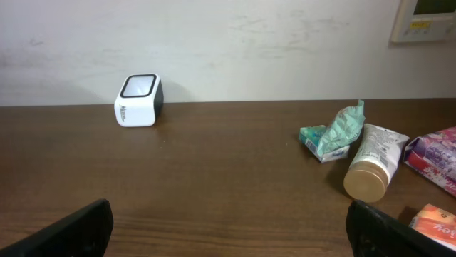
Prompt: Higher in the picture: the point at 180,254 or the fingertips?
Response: the fingertips

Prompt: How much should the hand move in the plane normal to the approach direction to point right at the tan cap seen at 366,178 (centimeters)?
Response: right: 17.9 centimeters, then down: 11.0 centimeters

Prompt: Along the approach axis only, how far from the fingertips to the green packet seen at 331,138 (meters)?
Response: 0.247 meters

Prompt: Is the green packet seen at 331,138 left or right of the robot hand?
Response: right

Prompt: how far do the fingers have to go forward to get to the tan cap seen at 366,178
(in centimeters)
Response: 17.0 centimeters

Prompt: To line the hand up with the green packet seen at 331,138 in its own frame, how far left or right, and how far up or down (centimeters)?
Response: right: 16.1 centimeters, then down: 9.1 centimeters

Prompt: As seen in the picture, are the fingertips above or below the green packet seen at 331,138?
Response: below

